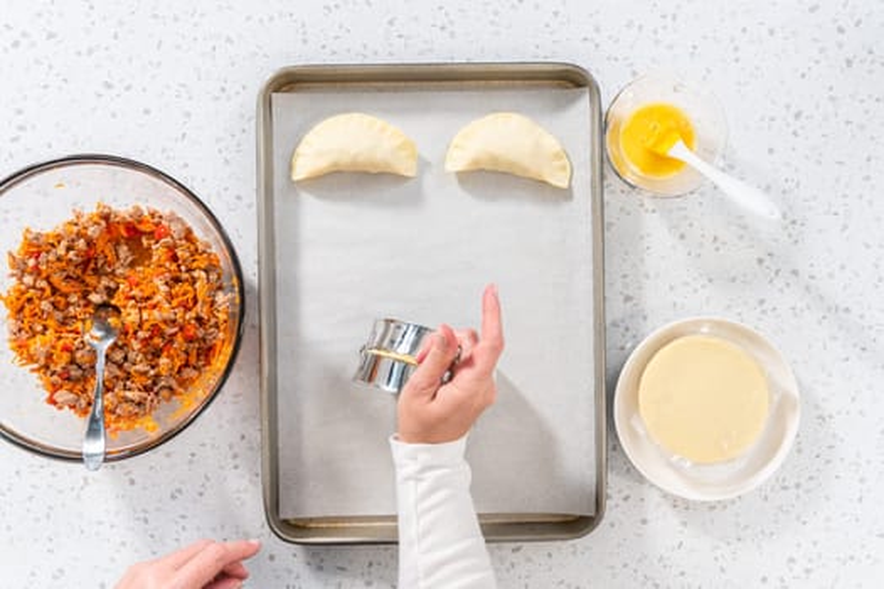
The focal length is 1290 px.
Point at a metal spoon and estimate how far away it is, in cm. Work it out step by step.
Pixel: (96, 416)
Edge pixels: (91, 470), (106, 305)
Apparent size = sqrt((106 - 91)**2 + (470 - 305)**2) = 166 px
Real size ~ 14.5 cm
Distance = focal length * real size / apparent size = 1290 * 14.5 / 166 = 112.7 cm
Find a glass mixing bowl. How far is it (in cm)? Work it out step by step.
Pixel: (689, 106)
Edge pixels: (605, 133), (726, 127)
Apparent size = sqrt((726 - 605)**2 + (133 - 127)**2) = 121 px
Real size ~ 11.6 cm
Distance = focal length * real size / apparent size = 1290 * 11.6 / 121 = 123.7 cm
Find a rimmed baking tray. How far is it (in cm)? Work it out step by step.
Pixel: (376, 256)
Edge pixels: (396, 535), (426, 64)
Apparent size = sqrt((426 - 396)**2 + (535 - 64)**2) = 472 px
Real size ~ 44.4 cm
Distance = focal length * real size / apparent size = 1290 * 44.4 / 472 = 121.3 cm
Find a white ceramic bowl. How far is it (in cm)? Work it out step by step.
Pixel: (709, 473)
Edge pixels: (618, 436), (798, 399)
Apparent size = sqrt((798 - 618)**2 + (436 - 399)**2) = 184 px
Real size ~ 17.5 cm
Distance = focal length * real size / apparent size = 1290 * 17.5 / 184 = 122.7 cm
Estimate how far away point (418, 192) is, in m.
1.217
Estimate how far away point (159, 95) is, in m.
1.239
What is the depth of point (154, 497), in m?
1.240
